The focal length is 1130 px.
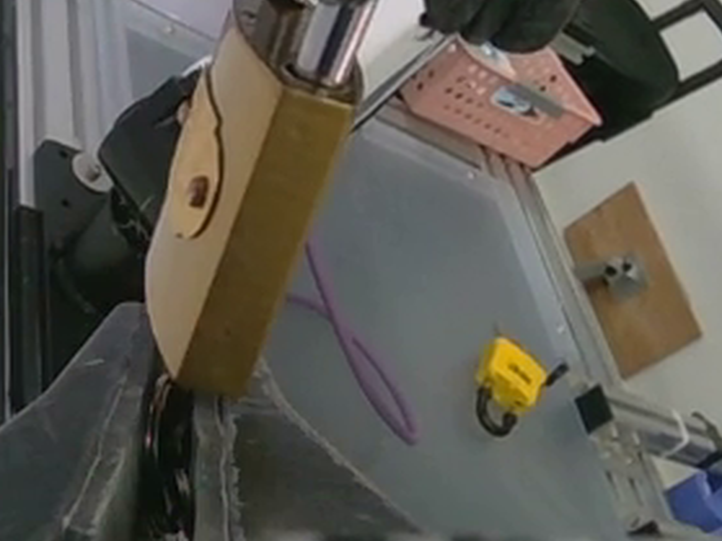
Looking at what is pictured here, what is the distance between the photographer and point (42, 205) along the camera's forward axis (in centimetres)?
62.4

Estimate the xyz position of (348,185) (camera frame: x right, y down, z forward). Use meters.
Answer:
(-0.013, -0.069, 0.899)

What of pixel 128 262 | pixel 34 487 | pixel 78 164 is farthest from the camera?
pixel 78 164

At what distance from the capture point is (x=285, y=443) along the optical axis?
0.318 ft

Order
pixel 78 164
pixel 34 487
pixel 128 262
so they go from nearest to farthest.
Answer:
pixel 34 487 → pixel 128 262 → pixel 78 164

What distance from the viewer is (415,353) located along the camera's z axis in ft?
2.714

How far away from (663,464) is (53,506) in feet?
3.212

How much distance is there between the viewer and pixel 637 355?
2766 mm

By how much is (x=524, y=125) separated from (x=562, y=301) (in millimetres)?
192

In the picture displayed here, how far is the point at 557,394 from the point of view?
0.933m

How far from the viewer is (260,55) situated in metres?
0.105

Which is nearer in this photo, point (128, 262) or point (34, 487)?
point (34, 487)

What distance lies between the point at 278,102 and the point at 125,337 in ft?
0.133

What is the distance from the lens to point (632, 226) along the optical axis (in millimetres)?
2877

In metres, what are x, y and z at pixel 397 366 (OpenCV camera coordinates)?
(0.022, 0.066, 0.801)

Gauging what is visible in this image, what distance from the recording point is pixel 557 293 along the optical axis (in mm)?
1035

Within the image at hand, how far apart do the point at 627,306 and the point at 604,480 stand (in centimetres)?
197.3

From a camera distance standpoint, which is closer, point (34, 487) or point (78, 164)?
point (34, 487)

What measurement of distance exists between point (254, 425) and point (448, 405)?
72.3cm

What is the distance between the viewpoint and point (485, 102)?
108.1 centimetres

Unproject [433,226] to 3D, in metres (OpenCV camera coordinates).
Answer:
(0.057, -0.038, 0.960)

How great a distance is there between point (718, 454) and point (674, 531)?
126 millimetres
